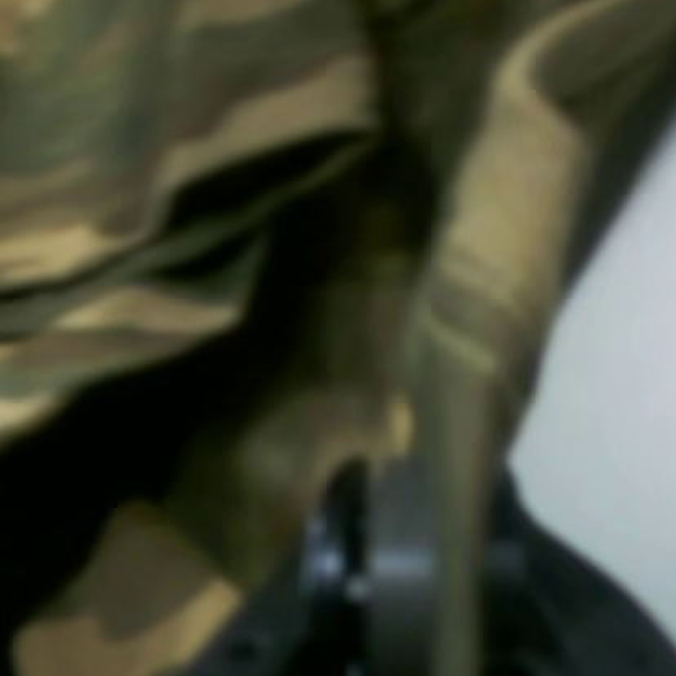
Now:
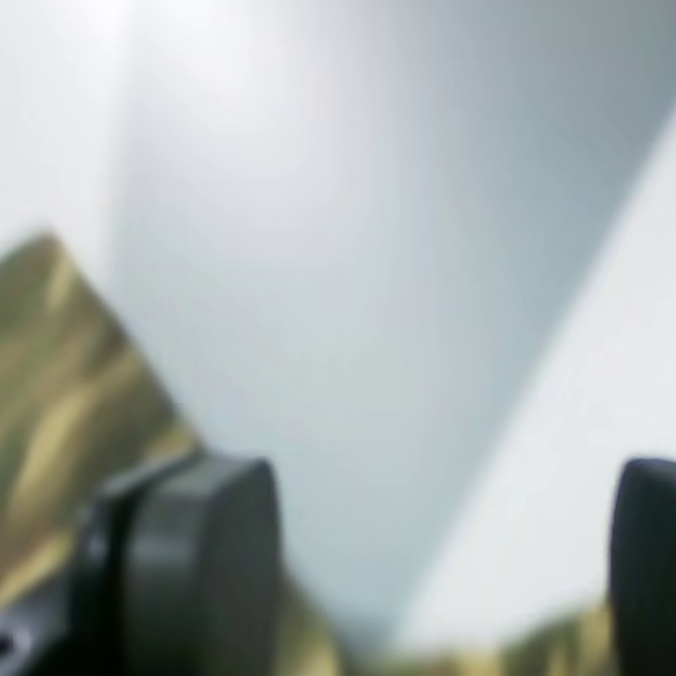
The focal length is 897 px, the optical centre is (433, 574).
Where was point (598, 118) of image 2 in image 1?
out of view
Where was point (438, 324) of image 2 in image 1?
out of view
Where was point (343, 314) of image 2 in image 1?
out of view
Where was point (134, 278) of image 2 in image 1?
out of view
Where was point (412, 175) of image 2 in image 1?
out of view
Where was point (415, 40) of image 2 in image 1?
out of view
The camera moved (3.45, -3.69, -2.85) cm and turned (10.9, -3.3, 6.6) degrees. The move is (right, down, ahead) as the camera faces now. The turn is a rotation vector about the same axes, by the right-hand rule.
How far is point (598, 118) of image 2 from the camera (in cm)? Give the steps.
Same point in image 1: out of view, so can't triangulate
Estimated depth ≈ 22.0 cm
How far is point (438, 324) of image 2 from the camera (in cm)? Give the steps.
Same point in image 1: out of view, so can't triangulate
Estimated depth ≈ 21.8 cm
